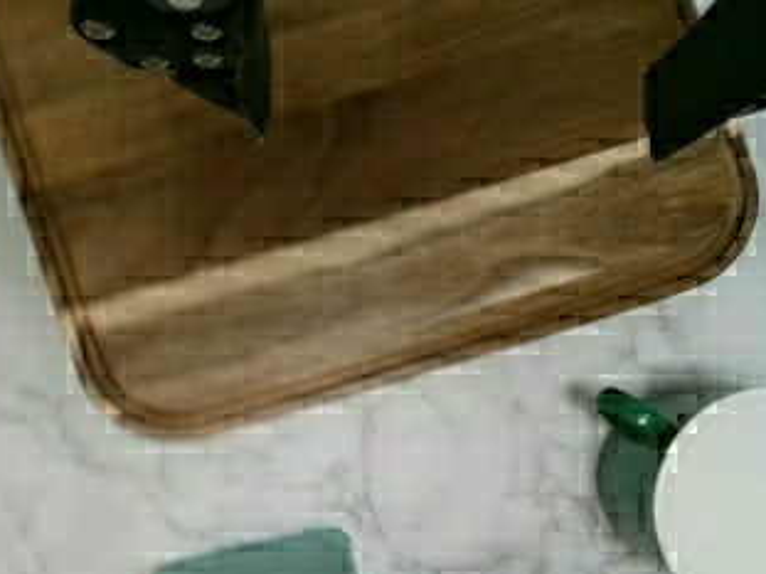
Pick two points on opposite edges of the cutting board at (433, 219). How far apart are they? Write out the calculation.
Physical size ~ 40.7 cm
Opposite edges: (28, 219), (754, 219)
Size in the image = 754 - 28 = 726 px
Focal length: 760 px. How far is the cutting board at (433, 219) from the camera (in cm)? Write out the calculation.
Depth = focal length * physical size / size in the image = 760 * 40.7 / 726 = 42.6 cm
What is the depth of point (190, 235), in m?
0.414
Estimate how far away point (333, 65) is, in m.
0.424
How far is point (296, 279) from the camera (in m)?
0.415
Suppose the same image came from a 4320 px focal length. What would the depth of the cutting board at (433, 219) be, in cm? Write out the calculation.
Depth = focal length * physical size / size in the image = 4320 * 40.7 / 726 = 242.2 cm
